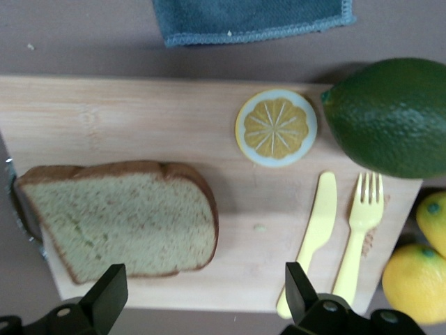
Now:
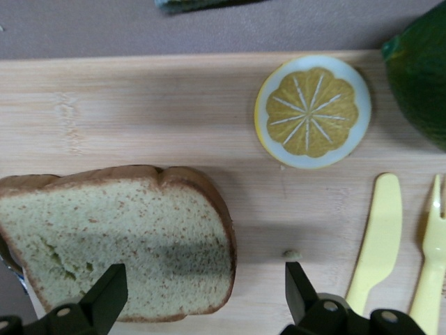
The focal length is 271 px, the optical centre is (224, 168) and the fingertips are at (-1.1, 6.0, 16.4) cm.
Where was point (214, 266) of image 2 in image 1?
[202, 236]
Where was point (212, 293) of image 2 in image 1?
[199, 255]
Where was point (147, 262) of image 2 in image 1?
[151, 233]
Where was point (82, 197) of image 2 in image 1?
[103, 185]
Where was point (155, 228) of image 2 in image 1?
[159, 208]
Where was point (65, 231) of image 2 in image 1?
[87, 210]
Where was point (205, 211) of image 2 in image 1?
[197, 196]
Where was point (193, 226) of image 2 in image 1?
[188, 207]
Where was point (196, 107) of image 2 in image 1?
[192, 119]
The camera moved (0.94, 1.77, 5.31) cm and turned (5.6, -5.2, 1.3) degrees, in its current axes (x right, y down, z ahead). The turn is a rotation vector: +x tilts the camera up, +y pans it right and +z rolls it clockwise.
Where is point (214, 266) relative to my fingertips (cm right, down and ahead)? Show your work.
Match in image 1: (202, 236)
Lens distortion: small
With the camera's turn undone = (202, 236) rotated by (-5.6, 5.2, -1.3) degrees = (228, 265)
Parallax in x = 228 − 214 = 14 px
Pixels from centre = 228 − 224 = 4 px
Depth = (focal length × move right − pixels from centre × move ahead) ÷ parallax = (271 × 0.94 − 4 × 5.31) ÷ 14 = (254.74 − 21.24) ÷ 14 = 233.5 ÷ 14 = 16.7 cm
Right of the camera = (x − centre x) × depth ÷ focal length = (214 − 224) × 16.7 ÷ 271 = -0.6 cm
Down from the camera = (y − centre y) × depth ÷ focal length = (266 − 168) × 16.7 ÷ 271 = 6.0 cm
From the fingertips = (right, down, depth) − fingertips = (-0.6, 6.0, 16.7) − (-1.1, 6.0, 16.4) = (0.5, 0.0, 0.3) cm
Between the fingers? yes
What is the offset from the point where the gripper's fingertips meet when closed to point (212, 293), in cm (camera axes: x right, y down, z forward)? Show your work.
Match in image 1: (199, 255)
Lens distortion: small
With the camera's turn undone = (199, 255) rotated by (-5.6, 5.2, -1.3) degrees = (226, 285)
Parallax in x = 226 − 212 = 14 px
Pixels from centre = 226 − 224 = 2 px
Depth = (focal length × move right − pixels from centre × move ahead) ÷ parallax = (271 × 0.94 − 2 × 5.31) ÷ 14 = (254.74 − 10.62) ÷ 14 = 244.12 ÷ 14 = 17.4 cm
Right of the camera = (x − centre x) × depth ÷ focal length = (212 − 224) × 17.4 ÷ 271 = -0.8 cm
Down from the camera = (y − centre y) × depth ÷ focal length = (293 − 168) × 17.4 ÷ 271 = 8.0 cm
From the fingertips = (right, down, depth) − fingertips = (-0.8, 8.0, 17.4) − (-1.1, 6.0, 16.4) = (0.3, 2.0, 1.0) cm
Between the fingers? no
